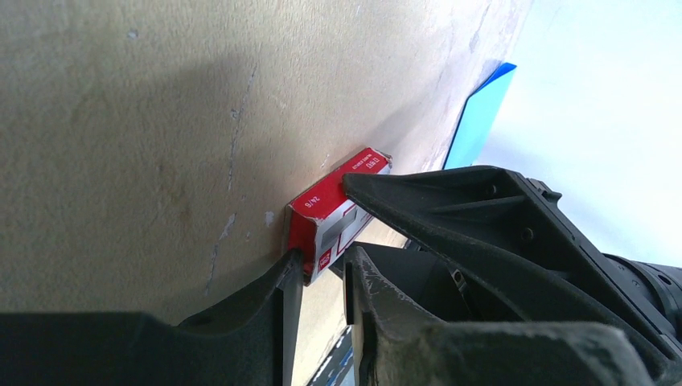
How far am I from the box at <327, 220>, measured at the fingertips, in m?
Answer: 0.016 m.
